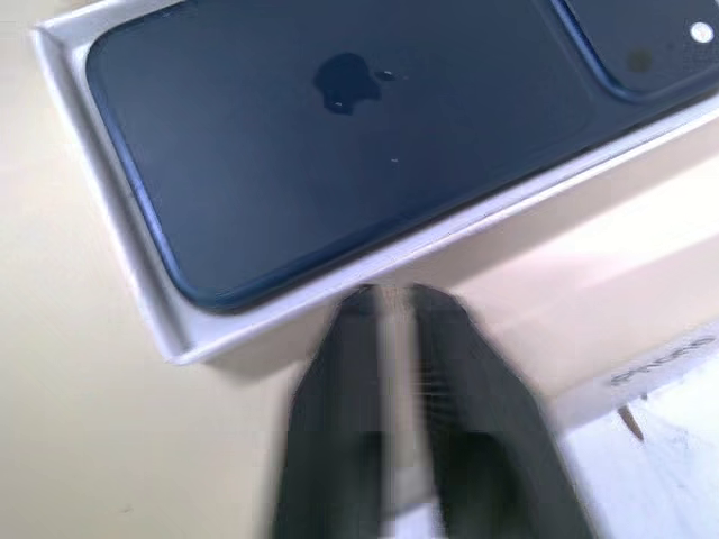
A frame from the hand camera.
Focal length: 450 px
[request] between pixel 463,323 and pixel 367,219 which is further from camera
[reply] pixel 367,219
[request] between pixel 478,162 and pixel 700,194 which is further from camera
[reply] pixel 700,194
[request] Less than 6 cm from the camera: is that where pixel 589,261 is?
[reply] no
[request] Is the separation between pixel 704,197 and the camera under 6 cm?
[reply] no
